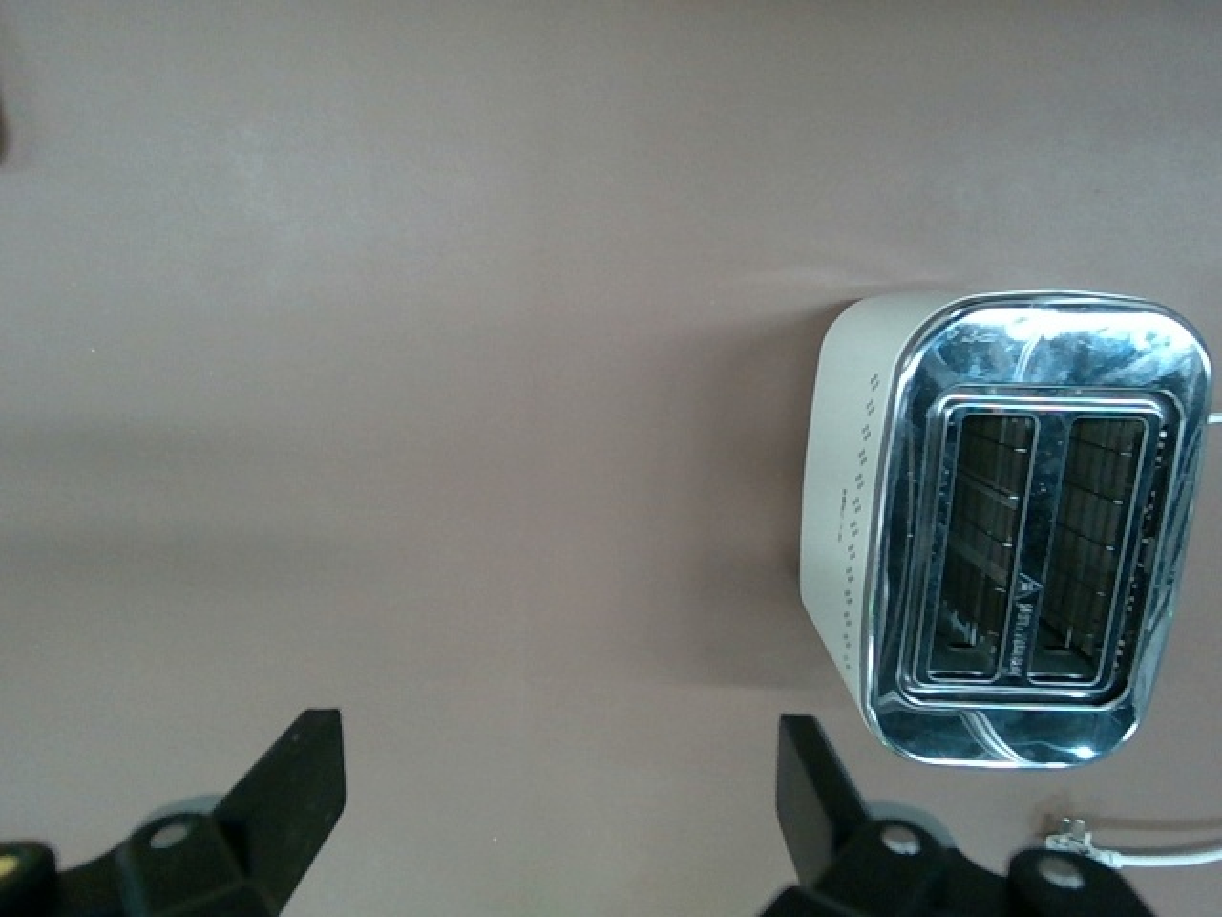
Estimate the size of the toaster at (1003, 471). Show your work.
Actual size ≈ 24.2 cm
Endpoints: (977, 765), (1020, 293)
Size in the image = √((1020 - 977)² + (765 - 293)²) = 474 px
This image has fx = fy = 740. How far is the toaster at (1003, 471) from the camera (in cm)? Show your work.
Depth = focal length × actual size / size in the image = 740 × 24.2 / 474 = 37.8 cm
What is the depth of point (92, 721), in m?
0.597
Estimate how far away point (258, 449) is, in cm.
54.4
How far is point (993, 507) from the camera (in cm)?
37.5
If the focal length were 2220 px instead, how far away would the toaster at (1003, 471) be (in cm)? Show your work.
Depth = focal length × actual size / size in the image = 2220 × 24.2 / 474 = 113.3 cm
